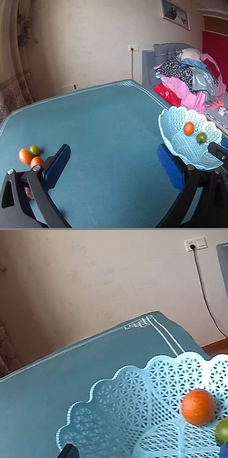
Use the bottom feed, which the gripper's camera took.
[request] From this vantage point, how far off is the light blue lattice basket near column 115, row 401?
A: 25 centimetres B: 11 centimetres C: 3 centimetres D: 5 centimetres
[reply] A
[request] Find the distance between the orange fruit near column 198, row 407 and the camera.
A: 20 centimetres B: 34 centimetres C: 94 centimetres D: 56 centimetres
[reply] A
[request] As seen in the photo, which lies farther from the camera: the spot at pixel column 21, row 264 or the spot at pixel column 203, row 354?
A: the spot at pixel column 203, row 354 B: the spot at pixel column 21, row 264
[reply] B
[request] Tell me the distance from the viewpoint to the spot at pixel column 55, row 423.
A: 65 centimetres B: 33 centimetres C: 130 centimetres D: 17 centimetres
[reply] B
